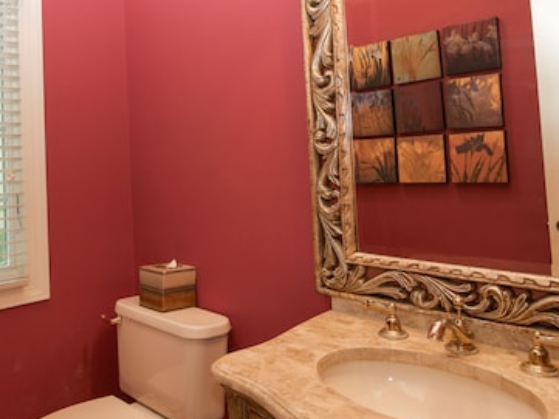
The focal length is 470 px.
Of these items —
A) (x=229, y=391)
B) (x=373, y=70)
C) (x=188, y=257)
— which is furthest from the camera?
(x=188, y=257)

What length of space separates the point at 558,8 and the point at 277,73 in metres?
0.72

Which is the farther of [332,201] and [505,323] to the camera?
[332,201]

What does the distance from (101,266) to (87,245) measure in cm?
11

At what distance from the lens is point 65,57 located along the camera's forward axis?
1737mm

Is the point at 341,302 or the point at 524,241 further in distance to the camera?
the point at 341,302

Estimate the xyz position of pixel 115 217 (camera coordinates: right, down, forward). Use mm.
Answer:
(-707, 32, 1940)

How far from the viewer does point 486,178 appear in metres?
1.10

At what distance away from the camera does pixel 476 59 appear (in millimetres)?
1082

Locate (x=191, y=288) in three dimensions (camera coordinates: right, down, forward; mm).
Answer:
(-331, 287, 1724)

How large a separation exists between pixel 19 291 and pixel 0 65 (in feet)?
2.75

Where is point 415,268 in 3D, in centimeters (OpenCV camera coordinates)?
(32, 14, 119)

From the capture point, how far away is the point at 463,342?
1051 millimetres

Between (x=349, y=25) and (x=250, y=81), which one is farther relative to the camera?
(x=250, y=81)

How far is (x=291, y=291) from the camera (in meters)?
1.46

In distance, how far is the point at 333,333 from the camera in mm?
1181

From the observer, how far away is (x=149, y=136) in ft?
6.17

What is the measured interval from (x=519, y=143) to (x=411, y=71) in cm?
29

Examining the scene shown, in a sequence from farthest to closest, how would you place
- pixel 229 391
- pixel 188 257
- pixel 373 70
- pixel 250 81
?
pixel 188 257
pixel 250 81
pixel 373 70
pixel 229 391

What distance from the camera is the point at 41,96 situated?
166 cm

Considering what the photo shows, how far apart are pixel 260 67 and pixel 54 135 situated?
876mm

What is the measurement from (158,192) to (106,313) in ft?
1.82

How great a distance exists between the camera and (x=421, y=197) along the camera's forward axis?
3.96 ft
